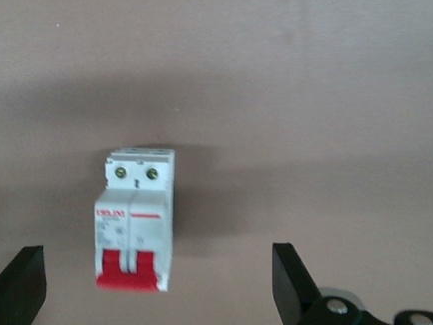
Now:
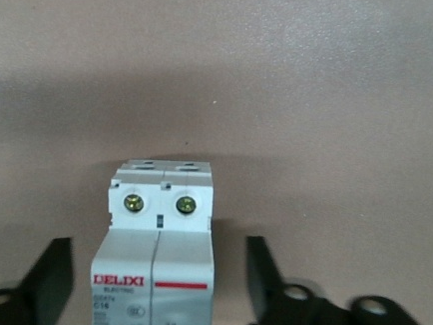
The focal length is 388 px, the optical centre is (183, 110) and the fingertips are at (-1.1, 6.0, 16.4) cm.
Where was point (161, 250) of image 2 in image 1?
[136, 198]
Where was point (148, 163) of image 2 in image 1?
[132, 149]
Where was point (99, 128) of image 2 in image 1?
[100, 126]
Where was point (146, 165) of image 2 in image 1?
[131, 150]
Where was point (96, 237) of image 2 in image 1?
[96, 194]
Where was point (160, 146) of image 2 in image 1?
[140, 139]
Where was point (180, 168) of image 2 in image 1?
[152, 152]
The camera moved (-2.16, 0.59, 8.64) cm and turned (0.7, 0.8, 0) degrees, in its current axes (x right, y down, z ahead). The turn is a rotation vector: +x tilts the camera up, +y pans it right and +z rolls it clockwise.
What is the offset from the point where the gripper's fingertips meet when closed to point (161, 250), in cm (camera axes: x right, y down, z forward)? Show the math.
In image 1: (136, 198)
Lens distortion: small
With the camera's turn undone = (136, 198) rotated by (-0.7, -0.8, 0) degrees = (130, 203)
Shift in y = 203 - 250 = -47 px
Pixels from centre = 203 - 110 = 93 px
Depth = (focal length * move down - pixels from centre * move ahead) / shift = (388 * 0.59 - 93 * 8.64) / (-47) = (228.92 - 803.52) / (-47) = -574.6 / (-47) = 12.2 cm
Right of the camera = (x - centre x) * depth / focal length = (161 - 183) * 12.2 / 388 = -0.7 cm
Down from the camera = (y - centre y) * depth / focal length = (250 - 110) * 12.2 / 388 = 4.4 cm
Offset = (right, down, depth) - fingertips = (-0.7, 4.4, 12.2) - (-1.1, 6.0, 16.4) = (0.4, -1.6, -4.2) cm
Between the fingers? no
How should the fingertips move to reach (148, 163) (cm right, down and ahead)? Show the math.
In image 1: (132, 149)
Lens distortion: small
With the camera's turn undone = (132, 149) rotated by (-0.7, -0.8, 0) degrees = (126, 154)
Shift in x = 126 - 148 = -22 px
Pixels from centre = 126 - 183 = -57 px
Depth = (focal length * move right - pixels from centre * move ahead) / shift = (388 * (-2.16) - (-57) * 8.64) / (-22) = (-838.08 - (-492.48)) / (-22) = -345.6 / (-22) = 15.7 cm
Right of the camera = (x - centre x) * depth / focal length = (148 - 183) * 15.7 / 388 = -1.4 cm
Down from the camera = (y - centre y) * depth / focal length = (163 - 110) * 15.7 / 388 = 2.1 cm
Offset = (right, down, depth) - fingertips = (-1.4, 2.1, 15.7) - (-1.1, 6.0, 16.4) = (-0.3, -3.9, -0.7) cm
Between the fingers? no
